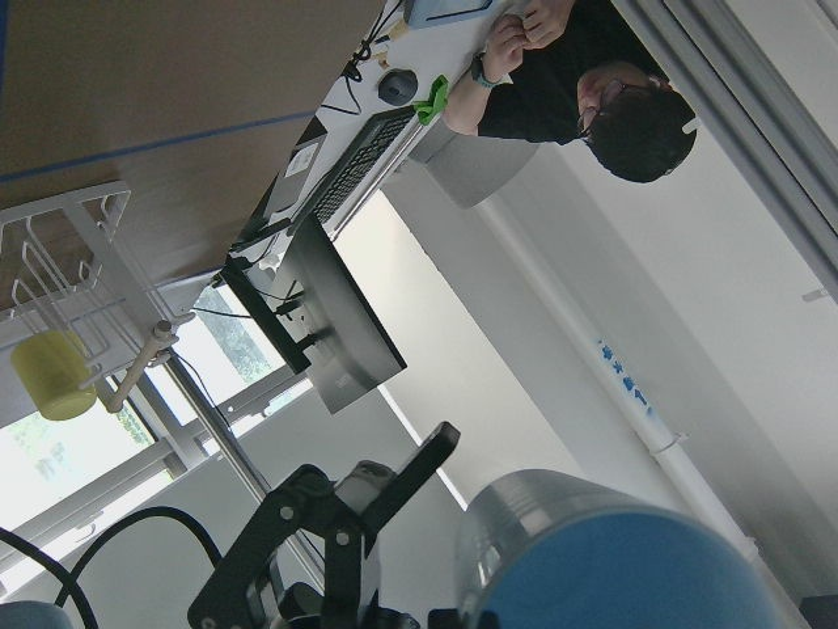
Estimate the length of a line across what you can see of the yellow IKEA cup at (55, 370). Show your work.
Real span ≈ 9.9 cm
Edge pixels: (37, 334), (77, 415)
Span in the image = √((77 − 37)² + (415 − 334)²) = 90 px
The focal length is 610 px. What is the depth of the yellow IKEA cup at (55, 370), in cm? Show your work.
Depth = focal length × real span ÷ span in the image = 610 × 9.9 ÷ 90 = 67.1 cm
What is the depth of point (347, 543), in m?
0.208
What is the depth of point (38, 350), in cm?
65.8
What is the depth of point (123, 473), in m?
2.446
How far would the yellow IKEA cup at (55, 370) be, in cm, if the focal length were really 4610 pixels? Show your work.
Depth = focal length × real span ÷ span in the image = 4610 × 9.9 ÷ 90 = 507.1 cm
